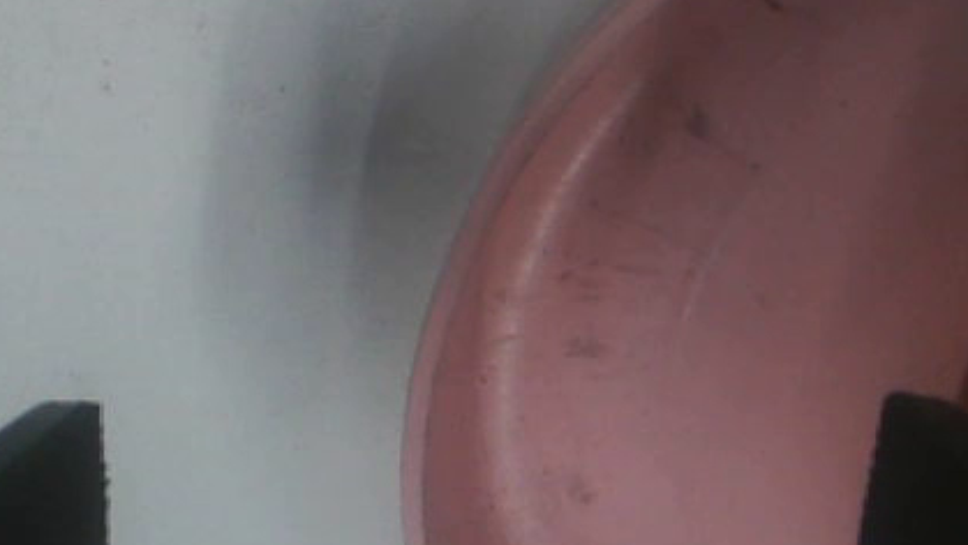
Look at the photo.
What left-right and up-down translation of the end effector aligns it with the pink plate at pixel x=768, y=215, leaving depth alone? 4.0 cm right, 1.1 cm up
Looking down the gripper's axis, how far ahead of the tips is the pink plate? 4.5 cm
